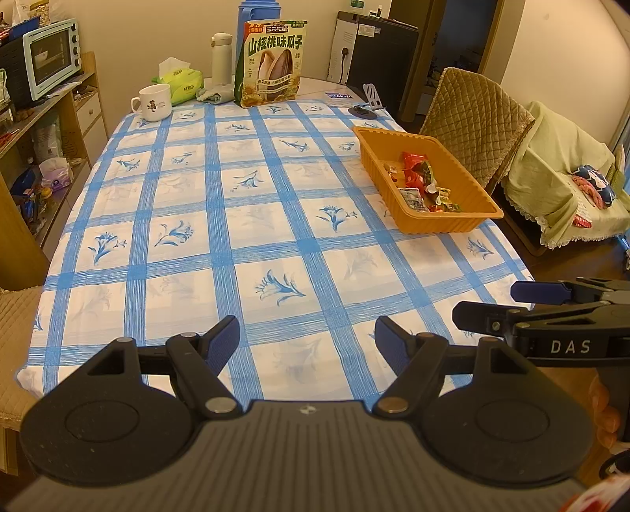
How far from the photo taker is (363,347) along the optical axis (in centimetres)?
31.3

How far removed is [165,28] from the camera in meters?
0.97

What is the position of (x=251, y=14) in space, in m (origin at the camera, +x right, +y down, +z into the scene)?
(-0.151, -0.639, 0.603)

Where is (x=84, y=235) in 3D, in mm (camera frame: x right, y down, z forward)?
(-350, -21, 365)

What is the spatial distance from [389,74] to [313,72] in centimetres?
42.8

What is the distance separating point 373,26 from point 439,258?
1069 millimetres

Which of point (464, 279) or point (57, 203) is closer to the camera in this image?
point (464, 279)

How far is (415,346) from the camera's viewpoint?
9.5 centimetres

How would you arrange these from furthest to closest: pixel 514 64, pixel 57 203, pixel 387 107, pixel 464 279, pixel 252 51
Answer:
pixel 514 64 → pixel 387 107 → pixel 57 203 → pixel 252 51 → pixel 464 279

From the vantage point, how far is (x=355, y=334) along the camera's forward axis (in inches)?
12.73

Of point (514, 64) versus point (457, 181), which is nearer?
point (457, 181)

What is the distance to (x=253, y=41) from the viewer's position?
0.58 meters

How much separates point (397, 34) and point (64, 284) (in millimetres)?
1387

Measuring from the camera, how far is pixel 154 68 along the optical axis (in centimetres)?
111.0

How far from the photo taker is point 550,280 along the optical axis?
4.935 ft

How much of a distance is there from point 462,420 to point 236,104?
0.85m

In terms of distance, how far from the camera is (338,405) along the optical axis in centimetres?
6.0

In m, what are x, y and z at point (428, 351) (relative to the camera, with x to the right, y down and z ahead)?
(0.039, 0.032, 0.084)

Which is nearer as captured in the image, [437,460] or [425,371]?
[437,460]

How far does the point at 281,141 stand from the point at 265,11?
443mm

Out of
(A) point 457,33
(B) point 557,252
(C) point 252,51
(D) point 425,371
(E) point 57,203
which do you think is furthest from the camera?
(A) point 457,33

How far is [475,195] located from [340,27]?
45.66 inches

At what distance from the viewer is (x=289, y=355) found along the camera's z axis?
298 millimetres
